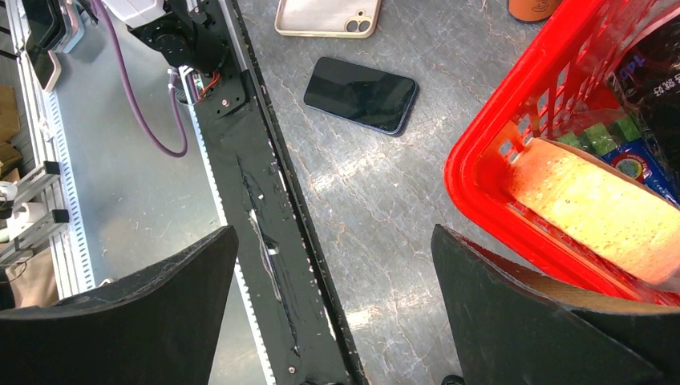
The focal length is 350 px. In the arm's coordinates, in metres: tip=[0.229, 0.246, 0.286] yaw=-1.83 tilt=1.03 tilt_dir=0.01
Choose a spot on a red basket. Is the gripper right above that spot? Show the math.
Red basket: pixel (556, 78)
Where the gripper would land: (432, 226)
Gap right in the picture ≈ 0.095 m
Gap up in the picture ≈ 0.074 m
Picture right, in the arm's axes = (cos(yaw), sin(yaw)) = (cos(-1.83), sin(-1.83)) = (-0.256, -0.967)
Picture up, in the arm's axes = (-sin(yaw), cos(yaw)) = (0.967, -0.256)
Move = gap right × picture right + gap up × picture up = 0.095 × (-0.256, -0.967) + 0.074 × (0.967, -0.256) = (0.047, -0.111) m
Goal = tip + move = (0.229, 0.246) + (0.047, -0.111) = (0.276, 0.135) m
Length of the move = √(0.047² + (-0.111)²) = 0.121 m
Lined up (within 0.02 m)? 0.121 ≥ 0.02, so no
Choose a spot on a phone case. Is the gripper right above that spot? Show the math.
Phone case: pixel (308, 18)
Where the gripper would land: (432, 226)
Gap right in the picture ≈ -0.159 m
Gap up in the picture ≈ 0.289 m
Picture right, in the arm's axes = (cos(yaw), sin(yaw)) = (cos(-1.83), sin(-1.83)) = (-0.256, -0.967)
Picture up, in the arm's axes = (-sin(yaw), cos(yaw)) = (0.967, -0.256)
Move = gap right × picture right + gap up × picture up = -0.159 × (-0.256, -0.967) + 0.289 × (0.967, -0.256) = (0.320, 0.080) m
Goal = tip + move = (0.229, 0.246) + (0.320, 0.080) = (0.549, 0.326) m
Length of the move = √(0.320² + 0.080²) = 0.330 m
Lined up (within 0.02 m)? 0.330 ≥ 0.02, so no
